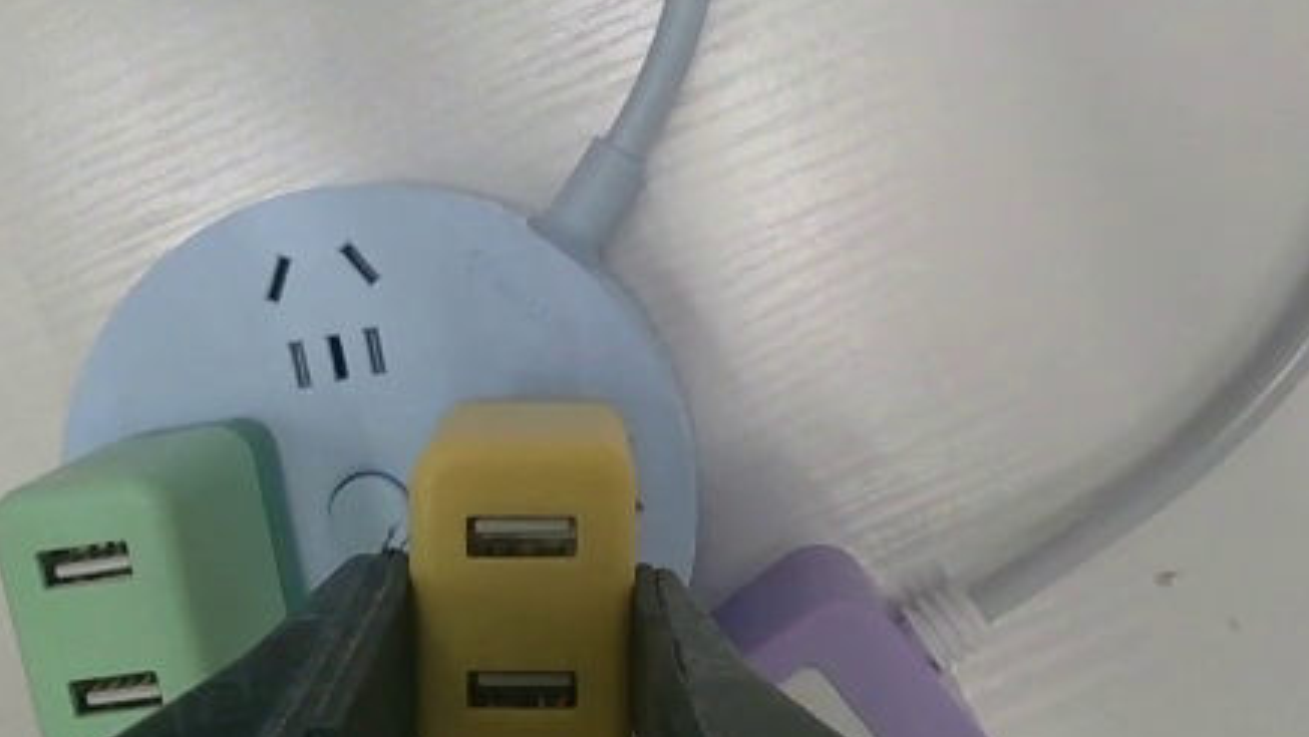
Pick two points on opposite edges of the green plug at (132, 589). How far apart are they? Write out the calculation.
Physical span ≈ 4.2 cm
Opposite edges: (14, 622), (293, 546)
Apparent span = √((293 - 14)² + (622 - 546)²) = 289 px
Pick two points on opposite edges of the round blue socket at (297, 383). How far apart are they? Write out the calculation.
Physical span ≈ 9.6 cm
Opposite edges: (78, 387), (671, 378)
Apparent span = √((671 - 78)² + (387 - 378)²) = 593 px
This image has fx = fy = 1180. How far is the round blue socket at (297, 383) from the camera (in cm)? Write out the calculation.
Distance from the camera = focal length · physical span / apparent span = 1180 · 9.6 / 593 = 19.1 cm
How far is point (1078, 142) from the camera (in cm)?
20.3
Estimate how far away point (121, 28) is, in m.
0.211
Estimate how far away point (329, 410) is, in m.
0.186
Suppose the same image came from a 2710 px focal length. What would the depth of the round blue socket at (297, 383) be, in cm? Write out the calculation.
Distance from the camera = focal length · physical span / apparent span = 2710 · 9.6 / 593 = 43.9 cm
